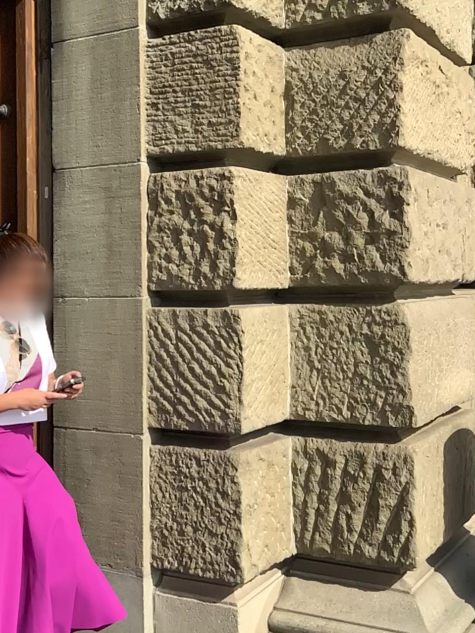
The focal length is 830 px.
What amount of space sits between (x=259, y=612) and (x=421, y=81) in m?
2.02

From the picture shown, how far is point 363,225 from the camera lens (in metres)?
3.04

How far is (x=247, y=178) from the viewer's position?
9.55ft

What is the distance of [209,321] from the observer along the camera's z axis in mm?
2992

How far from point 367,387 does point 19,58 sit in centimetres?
193

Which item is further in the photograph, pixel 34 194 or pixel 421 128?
pixel 34 194

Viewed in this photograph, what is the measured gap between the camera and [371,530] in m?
3.07

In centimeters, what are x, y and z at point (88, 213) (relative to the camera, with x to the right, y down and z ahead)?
(-58, -40, 323)

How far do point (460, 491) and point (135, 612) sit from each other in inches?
54.4

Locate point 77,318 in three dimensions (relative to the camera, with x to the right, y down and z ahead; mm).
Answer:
(-625, 3, 3281)

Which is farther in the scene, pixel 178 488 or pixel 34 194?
pixel 34 194

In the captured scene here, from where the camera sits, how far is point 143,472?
10.2 ft

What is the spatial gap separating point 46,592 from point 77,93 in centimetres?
182

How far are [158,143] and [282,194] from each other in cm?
50

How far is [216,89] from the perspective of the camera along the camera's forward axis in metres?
2.96

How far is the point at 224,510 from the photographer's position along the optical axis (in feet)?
9.74

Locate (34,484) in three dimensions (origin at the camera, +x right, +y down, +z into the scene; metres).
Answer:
(-0.67, 0.55, 2.83)

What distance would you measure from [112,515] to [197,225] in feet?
3.76

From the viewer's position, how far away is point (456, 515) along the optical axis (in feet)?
11.3

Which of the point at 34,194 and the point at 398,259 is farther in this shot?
the point at 34,194

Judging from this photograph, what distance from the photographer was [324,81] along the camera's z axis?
3.08 meters
